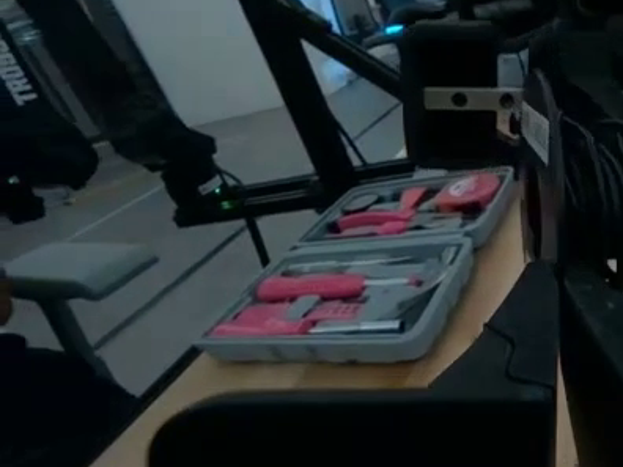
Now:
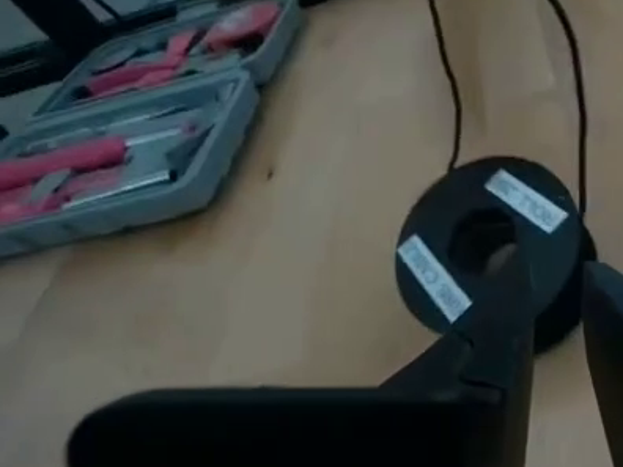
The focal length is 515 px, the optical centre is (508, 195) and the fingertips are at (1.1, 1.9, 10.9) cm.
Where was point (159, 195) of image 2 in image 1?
[389, 343]
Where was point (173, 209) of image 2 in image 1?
[395, 356]
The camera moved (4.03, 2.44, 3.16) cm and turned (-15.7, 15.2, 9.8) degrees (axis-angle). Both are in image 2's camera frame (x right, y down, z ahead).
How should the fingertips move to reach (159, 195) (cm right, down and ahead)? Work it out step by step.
In image 1: (389, 343)
Lens distortion: small
With the camera's turn undone = (389, 343) rotated by (15.7, -15.2, -9.8) degrees = (259, 236)
Parallax in x = 259 - 159 = 100 px
Pixels from centre = 259 - 508 = -249 px
Depth = (focal length * move right - pixels from centre * move ahead) / parallax = (515 * 4.03 - (-249) * 3.16) / 100 = (2075.45 - (-786.84)) / 100 = 2862.29 / 100 = 28.6 cm
Right of the camera ≈ -19.6 cm
Down from the camera ≈ 0.0 cm
From the fingertips = (right, down, depth) - fingertips = (-19.6, 0.0, 28.6) - (1.1, 1.9, 10.9) = (-20.7, -1.9, 17.7) cm
Between the fingers? no
